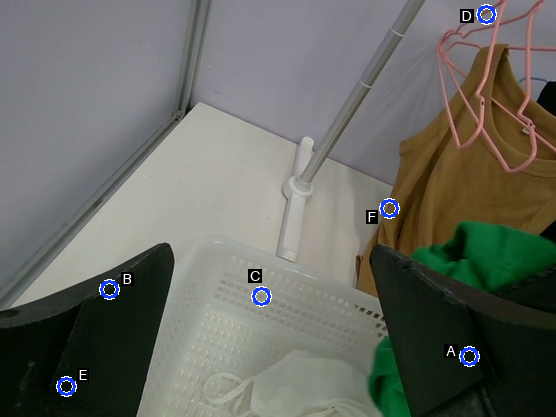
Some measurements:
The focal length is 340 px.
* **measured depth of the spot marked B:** 9 cm
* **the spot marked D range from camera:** 58 cm
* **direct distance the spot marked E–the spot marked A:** 9 cm
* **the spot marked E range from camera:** 8 cm
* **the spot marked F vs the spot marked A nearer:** the spot marked A
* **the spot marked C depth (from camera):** 44 cm
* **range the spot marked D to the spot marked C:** 60 cm
